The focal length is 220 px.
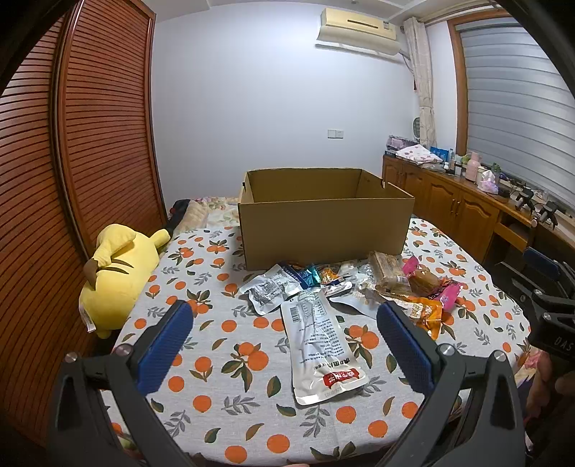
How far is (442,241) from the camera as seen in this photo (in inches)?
17.32

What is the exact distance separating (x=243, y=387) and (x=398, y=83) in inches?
110.24

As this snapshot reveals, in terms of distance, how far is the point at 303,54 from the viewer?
1603mm

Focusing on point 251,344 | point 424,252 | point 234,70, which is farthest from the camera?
point 234,70

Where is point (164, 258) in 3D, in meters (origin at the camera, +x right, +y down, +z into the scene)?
(-0.248, 0.041, 0.401)

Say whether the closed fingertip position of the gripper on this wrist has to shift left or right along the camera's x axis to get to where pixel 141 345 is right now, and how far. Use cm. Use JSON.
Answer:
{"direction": "left", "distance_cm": 5.5}

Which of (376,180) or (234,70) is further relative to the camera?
(234,70)

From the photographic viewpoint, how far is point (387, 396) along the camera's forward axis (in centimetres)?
17.0

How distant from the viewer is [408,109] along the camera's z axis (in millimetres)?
1933

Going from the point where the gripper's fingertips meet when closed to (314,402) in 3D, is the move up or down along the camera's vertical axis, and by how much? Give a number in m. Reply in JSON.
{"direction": "down", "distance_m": 0.127}

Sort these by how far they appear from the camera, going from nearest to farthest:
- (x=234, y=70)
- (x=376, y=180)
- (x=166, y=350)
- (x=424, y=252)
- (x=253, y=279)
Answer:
(x=166, y=350) → (x=253, y=279) → (x=424, y=252) → (x=376, y=180) → (x=234, y=70)

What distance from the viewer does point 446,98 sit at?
1.384 metres

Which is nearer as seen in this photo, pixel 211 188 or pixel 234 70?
pixel 234 70

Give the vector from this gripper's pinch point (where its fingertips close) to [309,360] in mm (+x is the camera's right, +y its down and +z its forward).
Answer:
(25, 95, 78)

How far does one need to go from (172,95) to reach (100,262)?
2.016 metres

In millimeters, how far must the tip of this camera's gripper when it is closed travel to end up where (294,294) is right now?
179

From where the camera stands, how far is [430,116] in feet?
5.254

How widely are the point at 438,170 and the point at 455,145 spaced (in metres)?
0.432

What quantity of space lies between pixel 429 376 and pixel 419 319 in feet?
0.756

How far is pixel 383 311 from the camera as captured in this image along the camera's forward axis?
10.0 centimetres

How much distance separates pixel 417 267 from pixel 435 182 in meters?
1.571

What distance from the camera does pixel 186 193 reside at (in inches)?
84.97

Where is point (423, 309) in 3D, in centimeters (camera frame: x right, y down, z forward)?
(18.7, 9.6, 24.5)

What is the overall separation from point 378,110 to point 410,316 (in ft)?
7.902

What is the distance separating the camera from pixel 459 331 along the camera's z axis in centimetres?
22.3

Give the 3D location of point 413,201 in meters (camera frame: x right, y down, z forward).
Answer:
(0.227, -0.066, 0.343)

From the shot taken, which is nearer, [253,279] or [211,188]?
[253,279]
